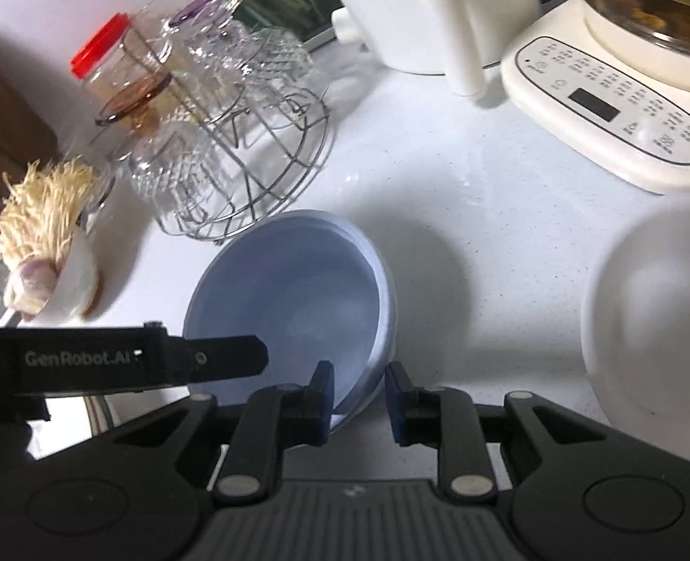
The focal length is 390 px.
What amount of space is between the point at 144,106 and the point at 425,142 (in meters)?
0.194

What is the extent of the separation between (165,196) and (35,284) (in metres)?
0.175

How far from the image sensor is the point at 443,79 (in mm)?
285

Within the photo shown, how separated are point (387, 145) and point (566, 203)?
0.443 ft

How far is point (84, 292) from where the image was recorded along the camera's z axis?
1.103ft

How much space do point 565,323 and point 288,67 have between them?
25.1 cm

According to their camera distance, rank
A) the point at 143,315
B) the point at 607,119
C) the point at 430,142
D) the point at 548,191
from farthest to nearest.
1. the point at 143,315
2. the point at 430,142
3. the point at 548,191
4. the point at 607,119

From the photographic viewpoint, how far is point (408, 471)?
18.2 cm

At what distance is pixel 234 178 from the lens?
0.293 metres

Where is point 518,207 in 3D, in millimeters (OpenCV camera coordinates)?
(102, -43, 215)

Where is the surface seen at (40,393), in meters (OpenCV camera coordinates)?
(-0.091, 0.034, 0.089)

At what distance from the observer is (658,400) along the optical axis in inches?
5.42

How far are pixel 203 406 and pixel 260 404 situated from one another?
1.4 cm

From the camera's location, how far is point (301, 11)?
344mm

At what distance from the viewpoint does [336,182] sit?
284 mm

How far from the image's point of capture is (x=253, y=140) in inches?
12.63

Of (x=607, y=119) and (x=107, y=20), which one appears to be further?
(x=107, y=20)

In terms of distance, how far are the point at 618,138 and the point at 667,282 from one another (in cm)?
8.1

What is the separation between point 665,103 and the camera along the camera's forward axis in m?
0.156

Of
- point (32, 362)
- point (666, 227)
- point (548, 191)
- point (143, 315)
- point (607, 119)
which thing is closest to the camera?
point (32, 362)

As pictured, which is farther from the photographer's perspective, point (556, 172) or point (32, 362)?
point (556, 172)

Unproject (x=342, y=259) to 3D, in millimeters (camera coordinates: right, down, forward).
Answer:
(-1, -10, 190)

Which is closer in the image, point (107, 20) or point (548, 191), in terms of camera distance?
point (548, 191)
